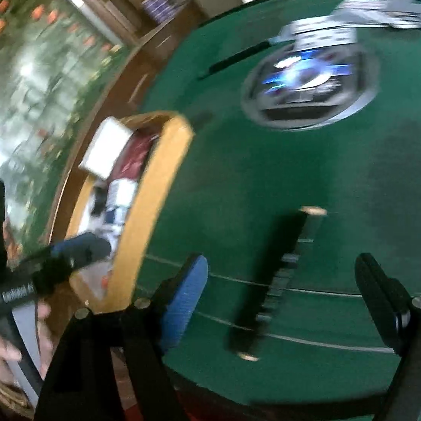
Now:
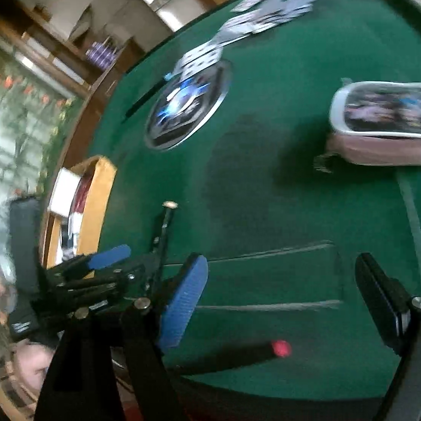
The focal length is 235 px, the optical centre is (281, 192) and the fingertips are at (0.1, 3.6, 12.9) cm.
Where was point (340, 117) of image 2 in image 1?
out of view
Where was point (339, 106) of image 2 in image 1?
out of view
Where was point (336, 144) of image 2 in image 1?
out of view
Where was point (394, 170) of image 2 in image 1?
out of view
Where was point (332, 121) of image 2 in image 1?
out of view
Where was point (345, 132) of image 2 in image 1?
out of view
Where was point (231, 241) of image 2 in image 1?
[404, 273]
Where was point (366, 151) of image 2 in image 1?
out of view
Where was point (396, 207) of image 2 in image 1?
out of view
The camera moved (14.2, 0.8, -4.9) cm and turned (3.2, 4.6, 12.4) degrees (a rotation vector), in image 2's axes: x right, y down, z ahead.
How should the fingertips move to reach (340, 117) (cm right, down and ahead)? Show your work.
Same point in image 1: out of view, so can't triangulate
Depth ~ 17.2 cm
Right of the camera ~ 4.6 cm
Down from the camera ~ -5.8 cm
From the fingertips = (right, down, depth) - fingertips = (4.6, -5.8, 17.2) - (0.1, 3.6, 12.9) = (4.5, -9.4, 4.3) cm
Would closing now pinch that exact spot? no
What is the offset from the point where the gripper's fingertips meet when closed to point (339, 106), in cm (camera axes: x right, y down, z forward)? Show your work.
Same point in image 1: out of view, so can't triangulate
Depth ~ 17.8 cm
Right of the camera ~ 4.8 cm
Down from the camera ~ -7.0 cm
From the fingertips = (right, down, depth) - fingertips = (4.8, -7.0, 17.8) - (0.1, 3.6, 12.9) = (4.7, -10.6, 4.9) cm
Would closing now pinch that exact spot? no
